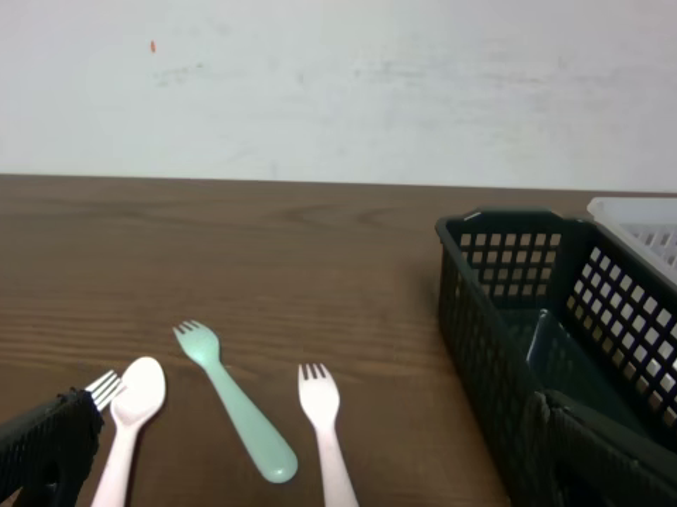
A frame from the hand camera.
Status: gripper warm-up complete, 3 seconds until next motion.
Could you estimate how far point (43, 213) is from the camera?
Answer: About 503 mm
Please tell me whether point (645, 164) or the teal fork located at (236, 403) is farther from the camera.
Answer: Point (645, 164)
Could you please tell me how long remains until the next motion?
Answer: There are 3 seconds until the next motion.
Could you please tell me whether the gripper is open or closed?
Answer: It is open.
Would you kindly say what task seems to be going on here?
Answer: Sorting or picking up cutlery, it seems.
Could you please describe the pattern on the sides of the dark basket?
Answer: Its sides have a grid of small square holes.
